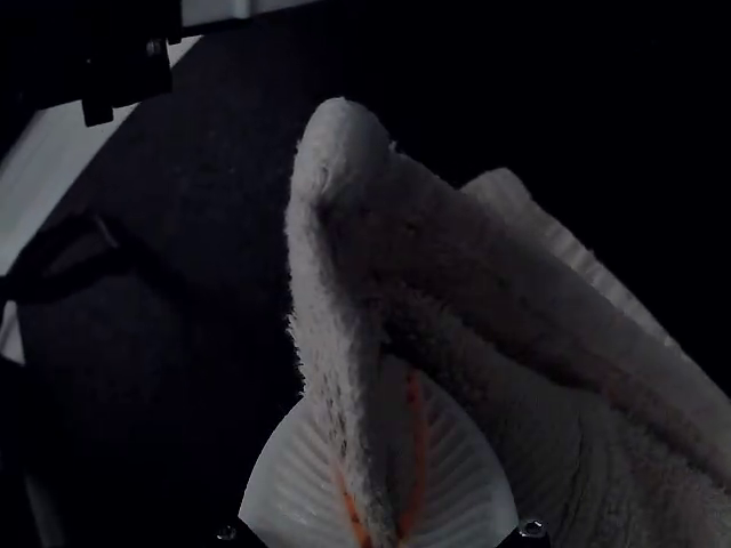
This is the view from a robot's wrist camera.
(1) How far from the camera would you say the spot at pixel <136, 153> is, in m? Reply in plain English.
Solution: The spot at pixel <136, 153> appears at a camera distance of 0.434 m.
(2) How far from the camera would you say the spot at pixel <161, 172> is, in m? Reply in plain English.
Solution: The spot at pixel <161, 172> appears at a camera distance of 0.403 m.
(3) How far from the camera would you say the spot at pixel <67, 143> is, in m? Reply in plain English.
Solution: The spot at pixel <67, 143> appears at a camera distance of 0.523 m.
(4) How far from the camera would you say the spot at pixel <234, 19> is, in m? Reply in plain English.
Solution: The spot at pixel <234, 19> appears at a camera distance of 0.165 m.
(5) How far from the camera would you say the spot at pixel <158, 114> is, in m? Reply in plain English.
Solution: The spot at pixel <158, 114> appears at a camera distance of 0.439 m.
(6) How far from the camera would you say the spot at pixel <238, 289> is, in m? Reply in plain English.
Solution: The spot at pixel <238, 289> appears at a camera distance of 0.319 m.
